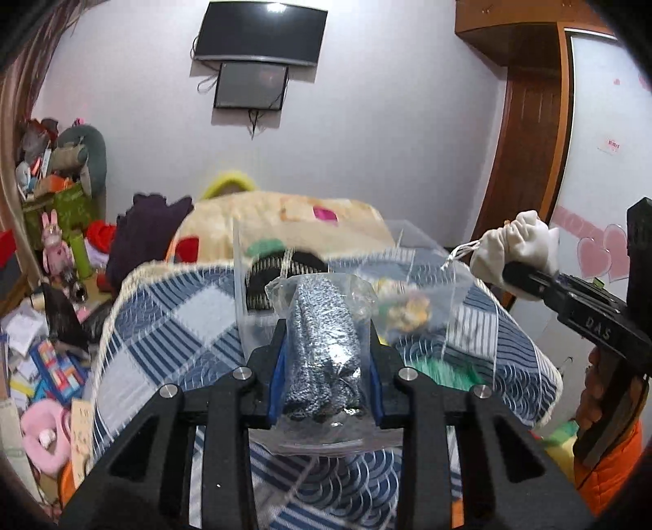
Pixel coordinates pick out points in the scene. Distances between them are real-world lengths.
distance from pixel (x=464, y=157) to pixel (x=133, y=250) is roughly 231.1 cm
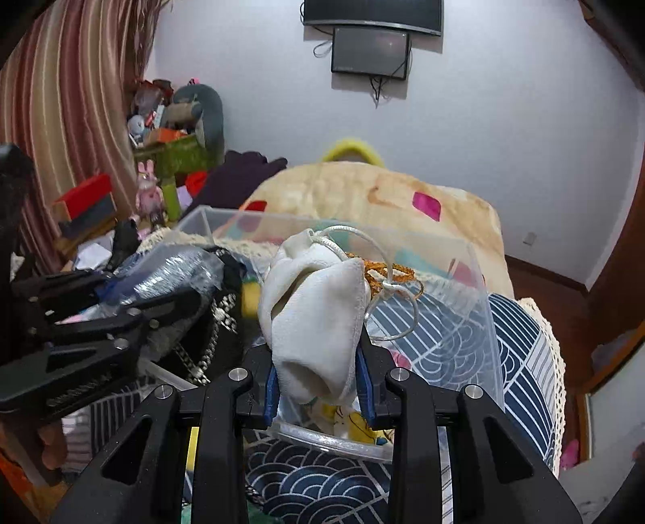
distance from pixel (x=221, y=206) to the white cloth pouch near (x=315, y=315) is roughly 65.6 cm
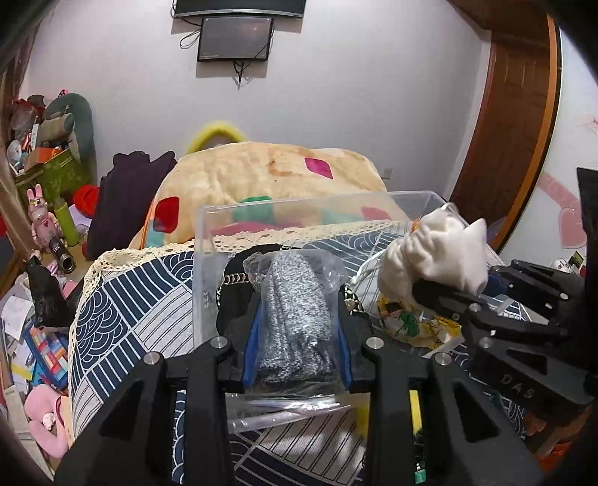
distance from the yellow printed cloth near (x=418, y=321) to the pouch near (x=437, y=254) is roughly 7.8 cm
